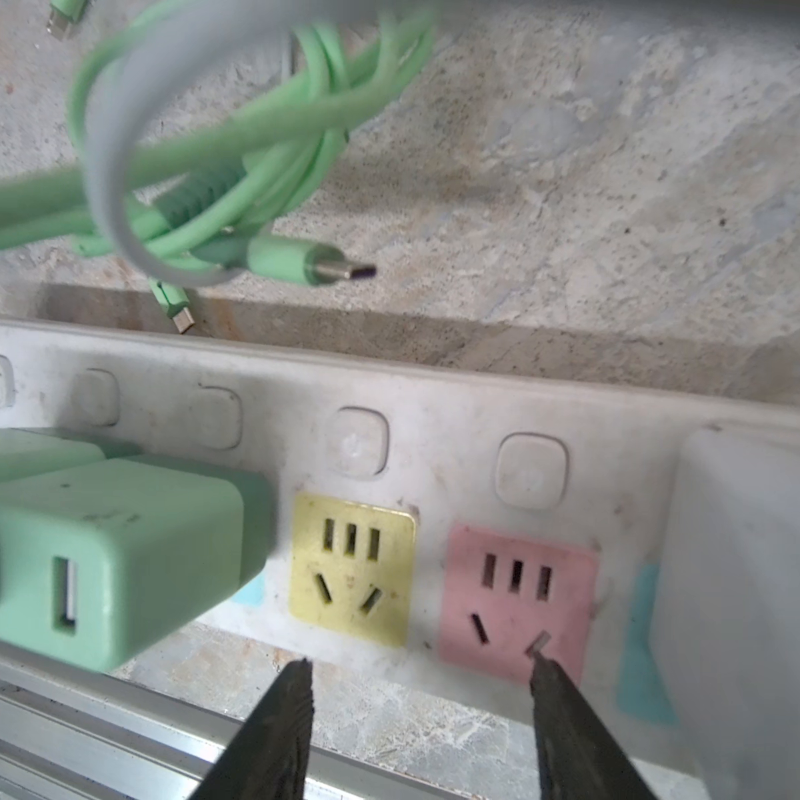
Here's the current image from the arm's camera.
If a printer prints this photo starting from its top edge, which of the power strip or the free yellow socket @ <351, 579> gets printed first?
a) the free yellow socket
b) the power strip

b

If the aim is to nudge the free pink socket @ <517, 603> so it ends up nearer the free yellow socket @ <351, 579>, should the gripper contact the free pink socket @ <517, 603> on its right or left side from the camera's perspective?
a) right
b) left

a

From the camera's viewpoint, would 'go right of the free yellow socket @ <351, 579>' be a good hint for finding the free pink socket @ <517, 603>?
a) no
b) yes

b

